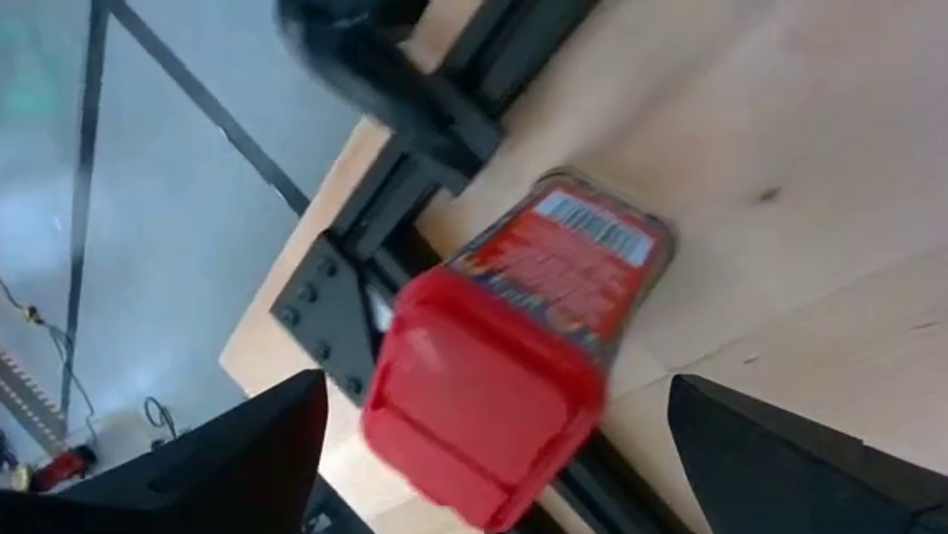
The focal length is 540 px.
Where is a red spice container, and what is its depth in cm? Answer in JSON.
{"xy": [514, 375], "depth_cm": 10.2}
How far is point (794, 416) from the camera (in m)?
0.083
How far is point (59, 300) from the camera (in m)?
2.593
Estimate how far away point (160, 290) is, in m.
2.016
